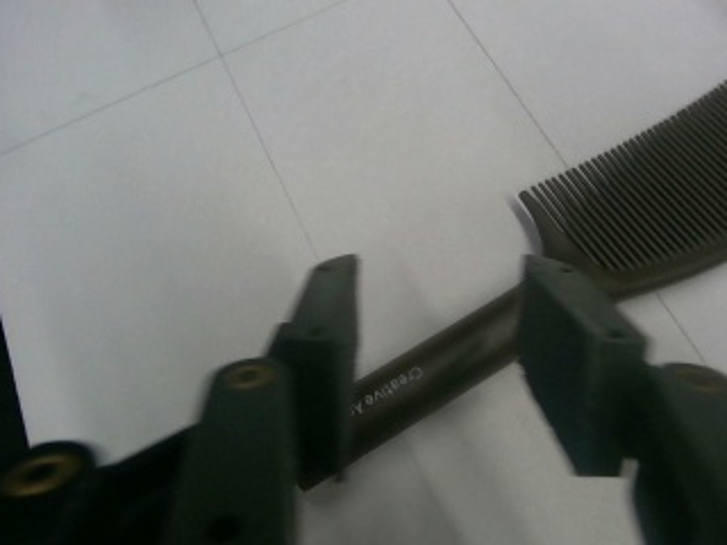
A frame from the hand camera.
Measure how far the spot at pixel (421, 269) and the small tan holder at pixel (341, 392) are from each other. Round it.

I don't see any small tan holder in this image.

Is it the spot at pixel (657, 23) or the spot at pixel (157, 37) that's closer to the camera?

Looks like the spot at pixel (657, 23).

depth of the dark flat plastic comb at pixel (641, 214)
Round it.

Roughly 15cm.

